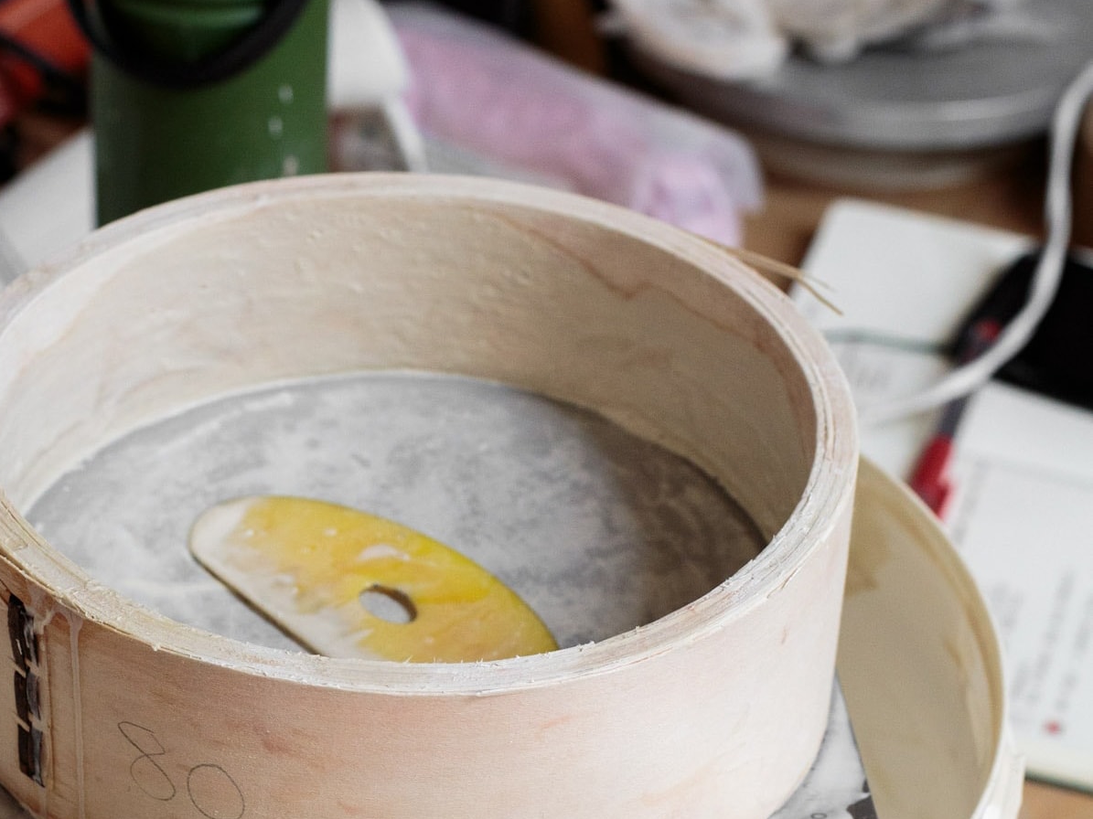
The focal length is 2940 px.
Compute the norm of the vector from the yellow rubber rib tool near <363, 582> to the pink cloth near <574, 125>. Measure in cm. Format: JSON
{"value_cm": 46}
Can u tell how long the yellow rubber rib tool is
Measure in cm. Format: JSON
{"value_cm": 9}
Depth-wise, the pink cloth near <574, 125> or the yellow rubber rib tool: which comes first? Format: JSON
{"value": "yellow rubber rib tool"}
